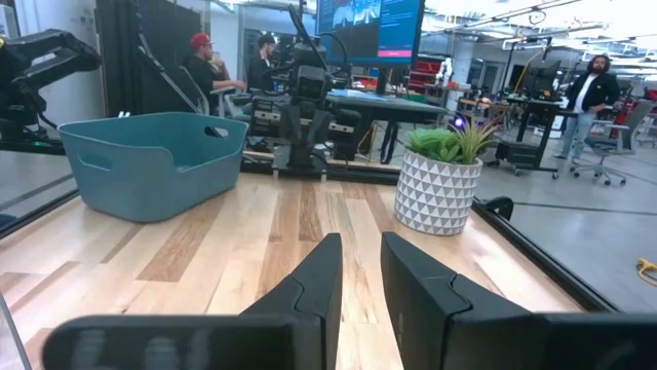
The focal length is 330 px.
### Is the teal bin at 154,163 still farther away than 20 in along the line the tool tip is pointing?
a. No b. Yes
a.

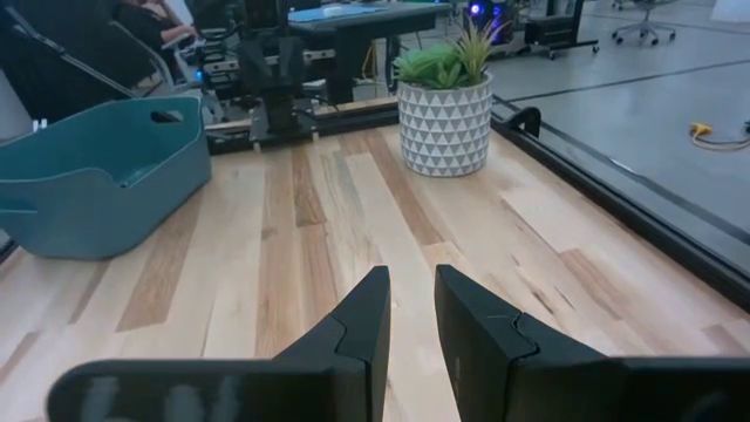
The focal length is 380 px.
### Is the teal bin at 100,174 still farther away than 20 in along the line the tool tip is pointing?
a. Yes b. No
b.

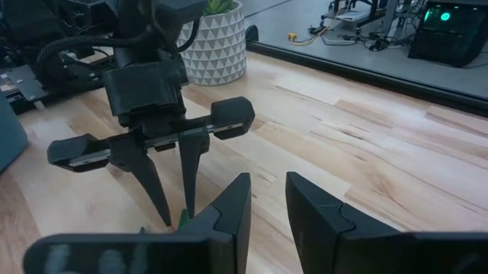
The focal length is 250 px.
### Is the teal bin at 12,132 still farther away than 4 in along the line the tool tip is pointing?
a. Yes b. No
a.

